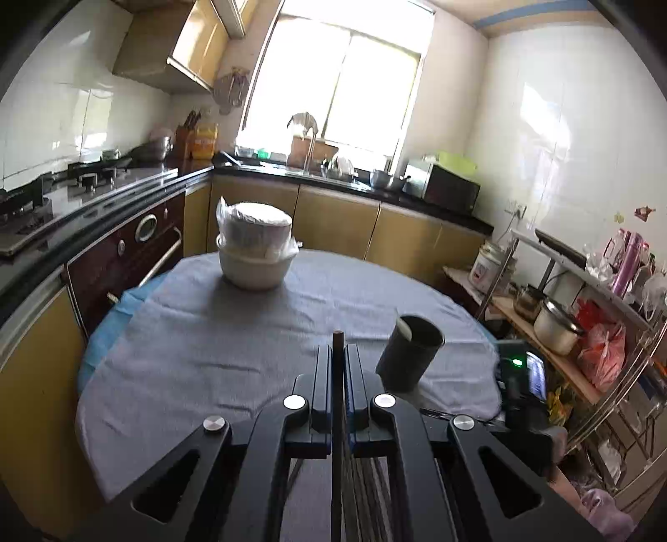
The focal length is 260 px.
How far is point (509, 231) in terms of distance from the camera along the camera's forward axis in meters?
1.31

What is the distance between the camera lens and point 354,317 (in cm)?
52.9

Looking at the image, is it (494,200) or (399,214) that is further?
(494,200)

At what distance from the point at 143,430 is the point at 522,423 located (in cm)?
38.1

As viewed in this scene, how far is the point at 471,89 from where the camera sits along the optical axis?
4.658 feet

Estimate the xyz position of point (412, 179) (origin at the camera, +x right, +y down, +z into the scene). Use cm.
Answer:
(53.8, -72.7, 157.5)

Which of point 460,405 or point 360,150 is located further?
point 360,150

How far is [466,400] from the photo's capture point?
37.8cm

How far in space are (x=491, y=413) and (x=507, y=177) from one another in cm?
160.3

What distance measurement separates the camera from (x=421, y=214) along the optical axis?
4.331ft

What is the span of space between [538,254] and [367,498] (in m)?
1.45

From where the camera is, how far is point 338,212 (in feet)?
4.05

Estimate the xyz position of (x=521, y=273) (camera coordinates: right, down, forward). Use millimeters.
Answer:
(1084, -71, 1182)

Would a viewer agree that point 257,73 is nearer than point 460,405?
No

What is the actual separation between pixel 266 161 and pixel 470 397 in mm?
1651

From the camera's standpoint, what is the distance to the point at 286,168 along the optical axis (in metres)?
1.48

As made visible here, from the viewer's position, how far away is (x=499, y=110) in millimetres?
1273

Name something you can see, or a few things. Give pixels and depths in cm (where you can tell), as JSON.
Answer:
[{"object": "cluttered rack", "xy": [592, 317]}, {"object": "green light", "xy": [517, 362], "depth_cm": 16.7}, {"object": "brown chopstick", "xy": [338, 339]}, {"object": "oven", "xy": [125, 250], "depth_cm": 39.9}]
